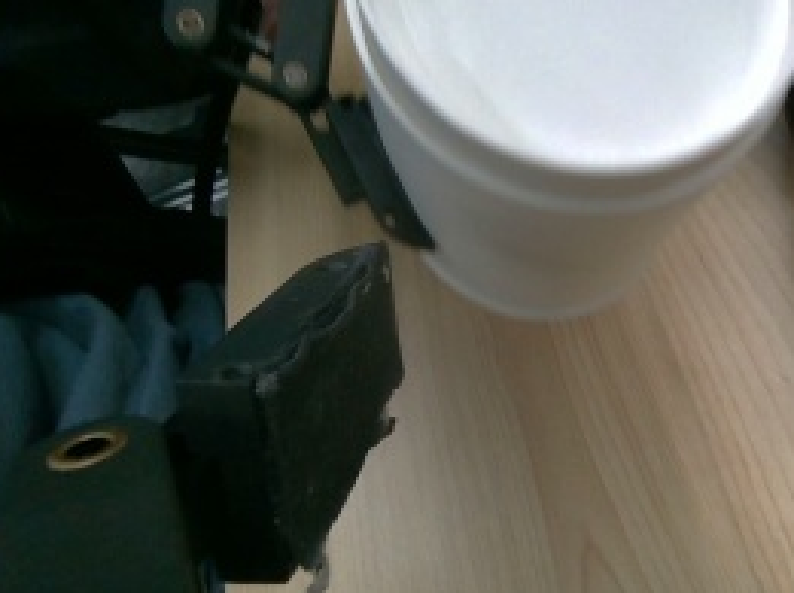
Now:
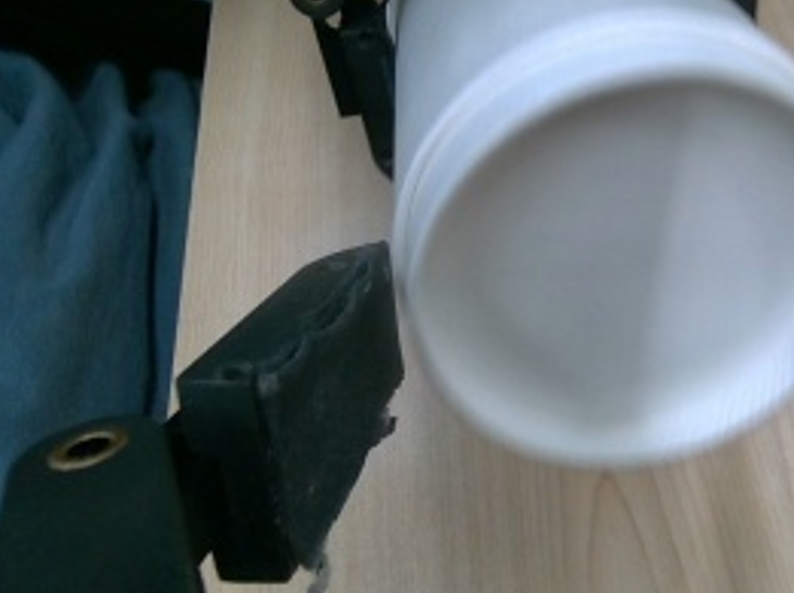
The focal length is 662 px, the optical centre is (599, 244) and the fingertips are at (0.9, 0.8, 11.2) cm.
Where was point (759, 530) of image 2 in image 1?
[718, 566]
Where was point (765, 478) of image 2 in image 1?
[716, 522]
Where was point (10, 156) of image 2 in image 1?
[84, 377]
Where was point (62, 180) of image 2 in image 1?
[123, 391]
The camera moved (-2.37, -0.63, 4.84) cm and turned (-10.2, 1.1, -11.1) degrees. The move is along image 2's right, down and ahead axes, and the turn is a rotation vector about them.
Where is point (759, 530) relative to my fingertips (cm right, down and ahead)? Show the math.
Match in image 1: (718, 566)
Lens distortion: small
Without the rotation = (718, 566) rotated by (10.2, -1.1, 11.1) degrees = (649, 445)
Disparity in x = 649 - 759 = -110 px
Pixels from centre = 649 - 599 = 50 px
Depth = (focal length × move right - pixels from centre × move ahead) / disparity = (662 × (-2.37) - 50 × 4.84) / (-110) = (-1568.94 - 242) / (-110) = -1810.94 / (-110) = 16.5 cm
Right of the camera = (x - centre x) × depth / focal length = (759 - 599) × 16.5 / 662 = 4.0 cm
Down from the camera = (y - centre y) × depth / focal length = (530 - 244) × 16.5 / 662 = 7.1 cm
Offset = (right, down, depth) - fingertips = (4.0, 7.1, 16.5) - (0.9, 0.8, 11.2) = (3.1, 6.3, 5.3) cm
Is that point where the fingertips would close? no
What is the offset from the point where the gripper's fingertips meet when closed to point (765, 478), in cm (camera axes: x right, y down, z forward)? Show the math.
Match in image 1: (716, 522)
Lens distortion: small
Without the rotation = (716, 522) rotated by (10.2, -1.1, 11.1) degrees = (655, 407)
Disparity in x = 655 - 765 = -110 px
Pixels from centre = 655 - 599 = 56 px
Depth = (focal length × move right - pixels from centre × move ahead) / disparity = (662 × (-2.37) - 56 × 4.84) / (-110) = (-1568.94 - 271.04) / (-110) = -1839.98 / (-110) = 16.7 cm
Right of the camera = (x - centre x) × depth / focal length = (765 - 599) × 16.7 / 662 = 4.2 cm
Down from the camera = (y - centre y) × depth / focal length = (478 - 244) × 16.7 / 662 = 5.9 cm
Offset = (right, down, depth) - fingertips = (4.2, 5.9, 16.7) - (0.9, 0.8, 11.2) = (3.3, 5.1, 5.5) cm
Is that point where the fingertips would close? no
